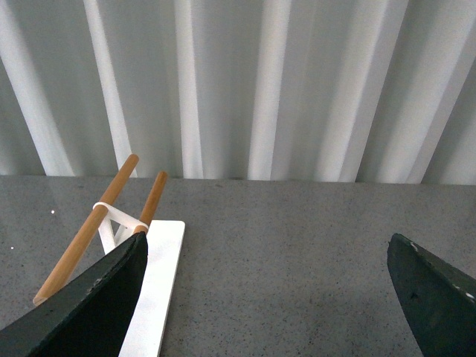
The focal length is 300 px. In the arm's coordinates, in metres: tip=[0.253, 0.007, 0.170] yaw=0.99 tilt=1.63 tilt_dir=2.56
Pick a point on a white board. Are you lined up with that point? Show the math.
White board: pixel (160, 279)
Spot straight below the gripper: below the picture
Gap right in the picture ≈ -0.111 m
Gap up in the picture ≈ 0.227 m
Picture right, in the arm's axes = (cos(yaw), sin(yaw)) = (cos(0.99), sin(0.99)) = (0.549, 0.836)
Picture up, in the arm's axes = (-sin(yaw), cos(yaw)) = (-0.836, 0.549)
Move = gap right × picture right + gap up × picture up = -0.111 × (0.549, 0.836) + 0.227 × (-0.836, 0.549) = (-0.251, 0.032) m
New position = tip + move = (0.253, 0.007) + (-0.251, 0.032) = (0.002, 0.039) m
Distance to move = √((-0.251)² + 0.032²) = 0.253 m
Lined up (within 0.02 m)? 0.253 ≥ 0.02, so no
